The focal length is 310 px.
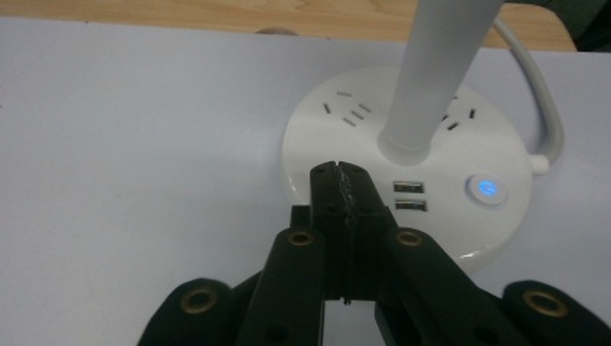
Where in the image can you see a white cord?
[546,104]

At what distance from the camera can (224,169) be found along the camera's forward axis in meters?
0.181

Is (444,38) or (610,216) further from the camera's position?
(610,216)

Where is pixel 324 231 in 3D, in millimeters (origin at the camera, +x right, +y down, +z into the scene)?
(5, 15, 80)

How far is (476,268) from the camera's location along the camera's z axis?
13.0 cm

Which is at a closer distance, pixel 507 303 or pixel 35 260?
pixel 507 303

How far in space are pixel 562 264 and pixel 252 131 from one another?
0.580 ft

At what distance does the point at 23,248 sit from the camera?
0.519 feet

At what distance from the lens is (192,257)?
0.506 ft

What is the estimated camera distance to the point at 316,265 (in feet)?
0.209

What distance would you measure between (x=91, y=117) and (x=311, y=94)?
0.148 metres

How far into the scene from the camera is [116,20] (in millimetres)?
297

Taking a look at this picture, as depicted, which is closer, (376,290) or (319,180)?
(376,290)

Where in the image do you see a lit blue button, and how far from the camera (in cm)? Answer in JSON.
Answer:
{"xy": [484, 189], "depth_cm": 13.4}

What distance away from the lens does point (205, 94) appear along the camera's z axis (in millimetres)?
213

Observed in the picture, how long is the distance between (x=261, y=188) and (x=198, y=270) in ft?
0.173

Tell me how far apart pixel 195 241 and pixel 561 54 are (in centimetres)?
27.6

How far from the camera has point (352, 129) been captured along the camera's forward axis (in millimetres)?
156

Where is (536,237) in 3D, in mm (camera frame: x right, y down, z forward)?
(116, 32, 156)
